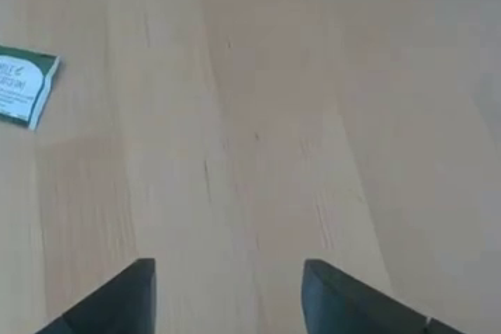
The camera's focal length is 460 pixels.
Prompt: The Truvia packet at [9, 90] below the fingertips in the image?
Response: No.

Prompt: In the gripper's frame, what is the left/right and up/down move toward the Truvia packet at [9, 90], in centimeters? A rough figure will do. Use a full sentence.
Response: To center the Truvia packet at [9, 90] on the tool axis, the gripper moves 10cm to the left and 3cm up.

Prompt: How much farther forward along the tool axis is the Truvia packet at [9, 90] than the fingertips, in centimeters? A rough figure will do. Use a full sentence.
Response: Projected onto the approach axis, the distance from the fingertips to the Truvia packet at [9, 90] comes to 15cm.

